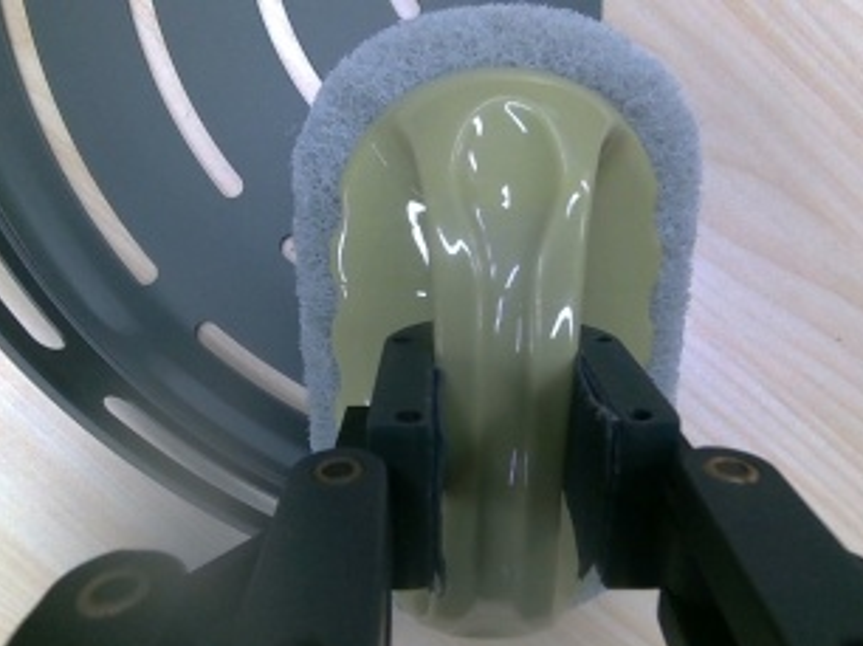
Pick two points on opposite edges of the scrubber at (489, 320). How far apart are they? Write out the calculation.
Real size ≈ 7.8 cm
Edge pixels: (303, 320), (681, 320)
Apparent size = 681 - 303 = 378 px
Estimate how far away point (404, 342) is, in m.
0.100
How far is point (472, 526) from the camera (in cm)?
9.5
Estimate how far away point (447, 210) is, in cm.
9.1
